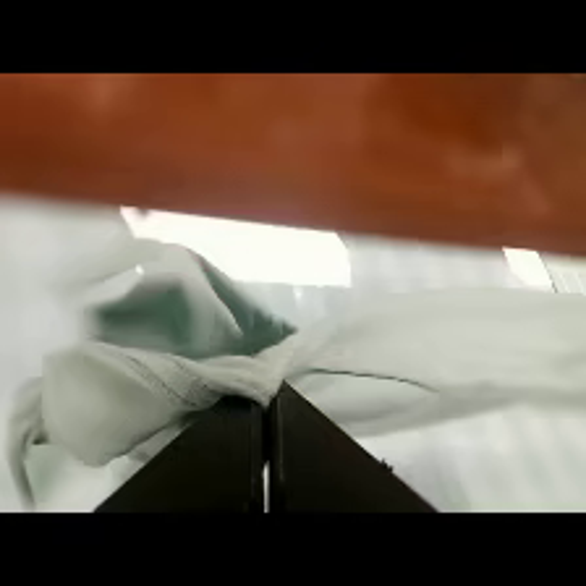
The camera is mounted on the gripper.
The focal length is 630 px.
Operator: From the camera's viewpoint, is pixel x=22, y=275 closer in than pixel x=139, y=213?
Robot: Yes
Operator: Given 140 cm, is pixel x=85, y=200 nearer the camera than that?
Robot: Yes
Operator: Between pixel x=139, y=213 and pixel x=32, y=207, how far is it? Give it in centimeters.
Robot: Looks like 10.3 cm.
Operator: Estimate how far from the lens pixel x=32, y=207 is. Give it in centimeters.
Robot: About 58.0 cm from the camera.
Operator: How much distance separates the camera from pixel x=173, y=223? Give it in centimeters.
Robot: Roughly 64.5 cm.
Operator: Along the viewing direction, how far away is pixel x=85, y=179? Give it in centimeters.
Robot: Close to 60.5 cm.
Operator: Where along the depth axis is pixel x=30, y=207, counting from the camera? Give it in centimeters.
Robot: Looks like 57.9 cm.
